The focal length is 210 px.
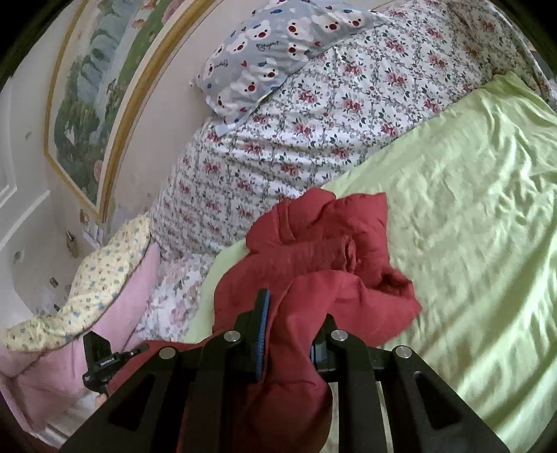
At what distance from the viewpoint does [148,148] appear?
836 mm

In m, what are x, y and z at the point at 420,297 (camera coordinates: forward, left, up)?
(0.230, -0.178, -0.075)

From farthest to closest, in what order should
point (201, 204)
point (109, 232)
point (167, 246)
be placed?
point (109, 232) → point (167, 246) → point (201, 204)

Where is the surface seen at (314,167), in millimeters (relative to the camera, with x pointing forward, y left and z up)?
(552, -87, 193)

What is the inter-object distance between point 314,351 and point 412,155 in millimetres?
469

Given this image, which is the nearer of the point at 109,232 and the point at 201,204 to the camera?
the point at 201,204

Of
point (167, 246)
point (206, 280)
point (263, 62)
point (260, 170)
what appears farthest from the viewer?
point (167, 246)

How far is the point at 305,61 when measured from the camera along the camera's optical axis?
43.1cm

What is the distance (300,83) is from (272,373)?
0.608 metres

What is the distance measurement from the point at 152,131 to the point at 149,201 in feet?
1.438

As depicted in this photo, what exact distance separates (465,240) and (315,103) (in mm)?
460

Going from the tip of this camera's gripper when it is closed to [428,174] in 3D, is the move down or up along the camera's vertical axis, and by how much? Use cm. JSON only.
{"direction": "up", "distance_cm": 15.9}

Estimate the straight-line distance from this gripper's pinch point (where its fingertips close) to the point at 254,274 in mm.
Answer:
286

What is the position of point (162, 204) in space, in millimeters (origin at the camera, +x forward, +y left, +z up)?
(760, 483, 140)

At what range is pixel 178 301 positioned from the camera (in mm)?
756

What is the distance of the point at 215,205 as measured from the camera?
689mm

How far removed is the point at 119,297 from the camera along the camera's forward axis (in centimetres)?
64.3

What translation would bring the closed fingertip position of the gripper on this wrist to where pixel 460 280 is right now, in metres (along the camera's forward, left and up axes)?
(0.062, -0.216, -0.014)

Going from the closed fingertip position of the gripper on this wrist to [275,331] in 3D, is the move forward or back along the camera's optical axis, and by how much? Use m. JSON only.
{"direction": "back", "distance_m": 0.041}

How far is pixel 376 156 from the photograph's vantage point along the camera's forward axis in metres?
0.478

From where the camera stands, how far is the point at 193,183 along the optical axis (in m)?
0.646

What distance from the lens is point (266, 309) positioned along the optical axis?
0.322 feet

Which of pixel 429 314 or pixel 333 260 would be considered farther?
pixel 333 260

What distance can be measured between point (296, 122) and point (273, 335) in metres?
0.539

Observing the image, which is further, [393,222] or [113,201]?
[113,201]

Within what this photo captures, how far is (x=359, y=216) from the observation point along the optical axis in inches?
12.59

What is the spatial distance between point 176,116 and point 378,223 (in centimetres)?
86.1
